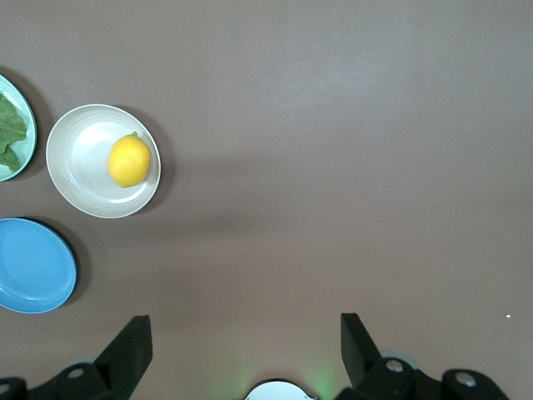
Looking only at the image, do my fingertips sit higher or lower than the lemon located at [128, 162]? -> lower
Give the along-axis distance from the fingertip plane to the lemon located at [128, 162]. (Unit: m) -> 0.363 meters
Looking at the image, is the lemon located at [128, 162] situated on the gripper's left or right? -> left
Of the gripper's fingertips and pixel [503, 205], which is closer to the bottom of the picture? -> the gripper's fingertips
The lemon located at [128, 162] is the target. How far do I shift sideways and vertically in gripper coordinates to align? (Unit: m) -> left 0.209 meters, up 0.081 meters
